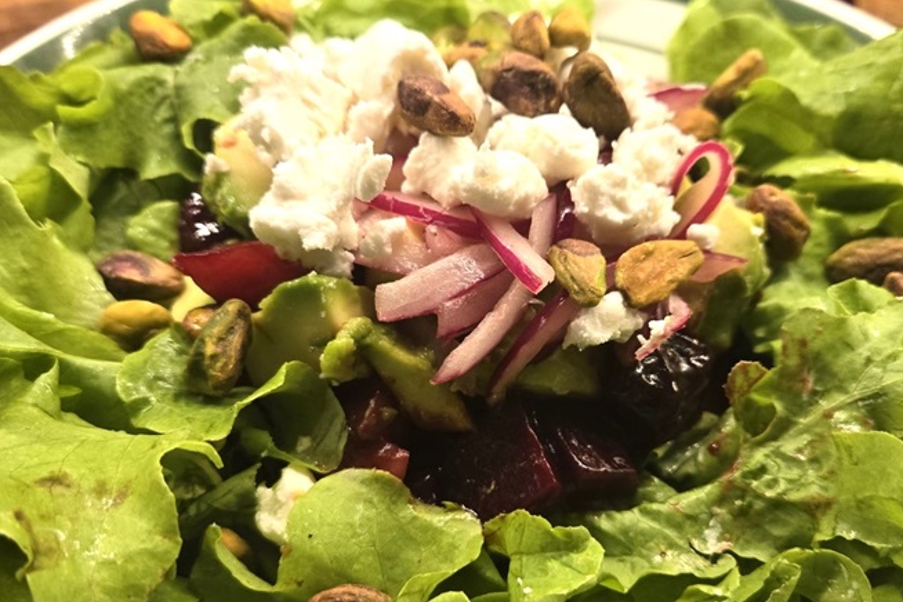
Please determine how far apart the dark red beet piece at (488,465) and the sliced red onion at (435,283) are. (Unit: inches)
about 1.4 inches
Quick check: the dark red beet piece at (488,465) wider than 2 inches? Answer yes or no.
no
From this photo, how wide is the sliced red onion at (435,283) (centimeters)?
about 0.8 centimeters
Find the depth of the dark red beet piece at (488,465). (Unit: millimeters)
about 282 millimeters
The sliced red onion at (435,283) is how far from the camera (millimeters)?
about 283 millimeters
